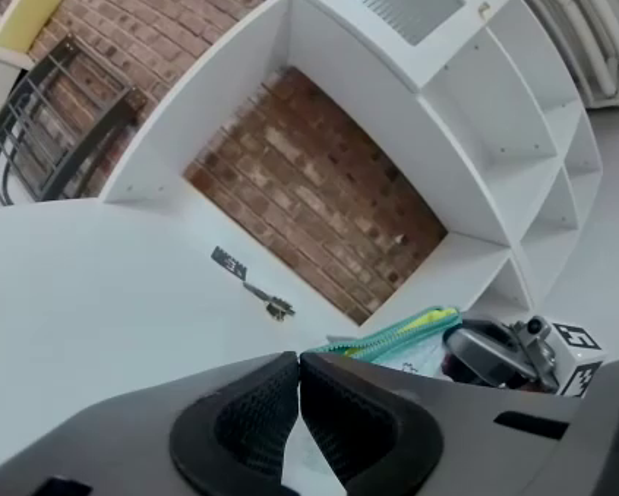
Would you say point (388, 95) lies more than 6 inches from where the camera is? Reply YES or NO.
YES
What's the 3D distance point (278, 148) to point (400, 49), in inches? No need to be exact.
16 inches
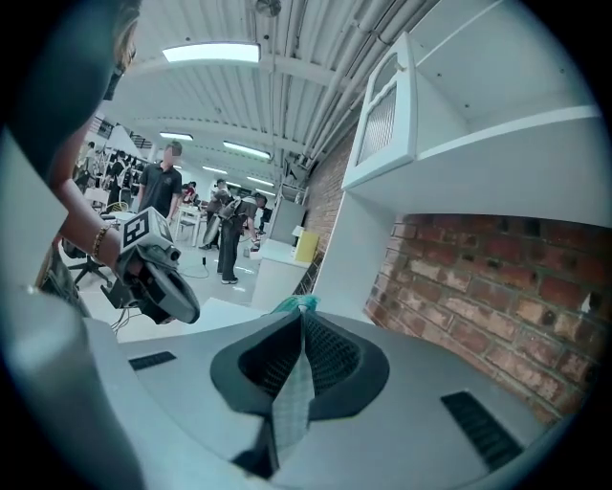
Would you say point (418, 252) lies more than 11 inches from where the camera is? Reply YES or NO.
YES
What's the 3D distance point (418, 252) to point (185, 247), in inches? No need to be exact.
164 inches
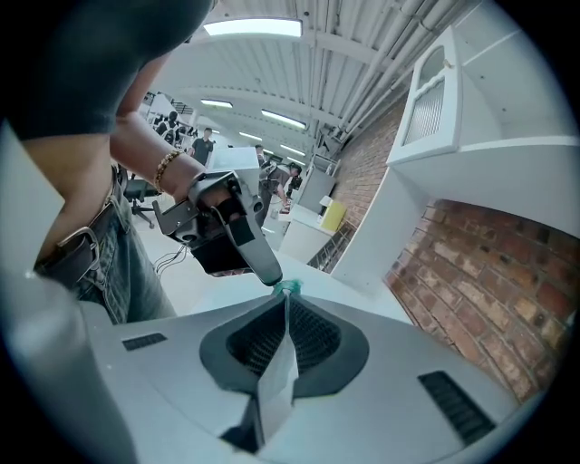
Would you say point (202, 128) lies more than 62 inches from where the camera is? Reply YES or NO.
YES
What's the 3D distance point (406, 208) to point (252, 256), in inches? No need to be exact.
24 inches
